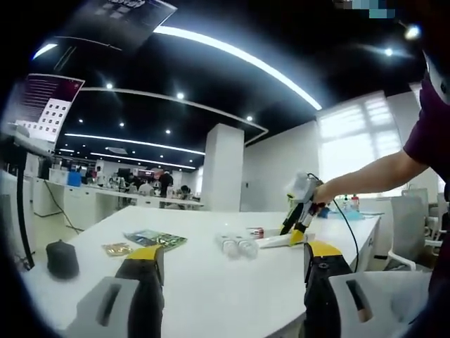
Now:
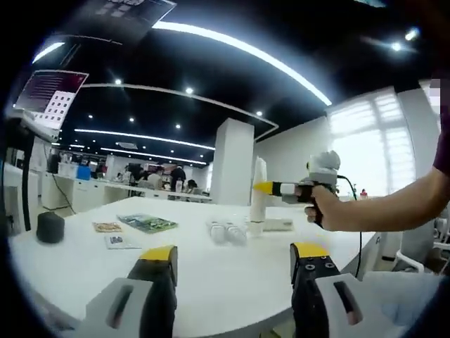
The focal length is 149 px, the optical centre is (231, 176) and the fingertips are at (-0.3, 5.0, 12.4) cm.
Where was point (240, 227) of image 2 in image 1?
[250, 241]
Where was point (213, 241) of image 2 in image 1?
[225, 257]
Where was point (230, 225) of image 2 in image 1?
[240, 239]
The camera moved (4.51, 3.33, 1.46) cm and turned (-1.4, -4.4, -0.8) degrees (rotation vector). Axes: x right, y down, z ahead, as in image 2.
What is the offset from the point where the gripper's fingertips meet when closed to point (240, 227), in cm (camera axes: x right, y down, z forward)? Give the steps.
Same point in image 1: (250, 241)
Lens distortion: small
Corrected for the turn = (250, 241) rotated by (1.4, 4.4, 0.8) degrees = (261, 238)
Shift in x = 261 − 240 = 21 px
Pixels from centre = 261 − 231 = 30 px
Depth = (focal length × move right − pixels from centre × move ahead) ÷ shift = (149 × 4.51 − 30 × 1.46) ÷ 21 = (671.99 − 43.8) ÷ 21 = 628.19 ÷ 21 = 29.9 cm
Right of the camera ≈ 2.0 cm
Down from the camera ≈ 10.8 cm
From the fingertips = (right, down, depth) − fingertips = (2.0, 10.8, 29.9) − (-0.3, 5.0, 12.4) = (2.3, 5.8, 17.5) cm
If I closed now, would that point be between the fingertips? no
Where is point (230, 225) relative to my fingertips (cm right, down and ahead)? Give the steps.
Same point in image 1: (240, 239)
Lens distortion: small
Corrected for the turn = (240, 239) rotated by (1.4, 4.4, 0.8) degrees = (251, 235)
Shift in x = 251 − 230 = 21 px
Pixels from centre = 251 − 231 = 20 px
Depth = (focal length × move right − pixels from centre × move ahead) ÷ shift = (149 × 4.51 − 20 × 1.46) ÷ 21 = (671.99 − 29.2) ÷ 21 = 642.79 ÷ 21 = 30.6 cm
Right of the camera ≈ -0.2 cm
Down from the camera ≈ 10.5 cm
From the fingertips = (right, down, depth) − fingertips = (-0.2, 10.5, 30.6) − (-0.3, 5.0, 12.4) = (0.1, 5.5, 18.2) cm
If I closed now, would that point be between the fingertips? no
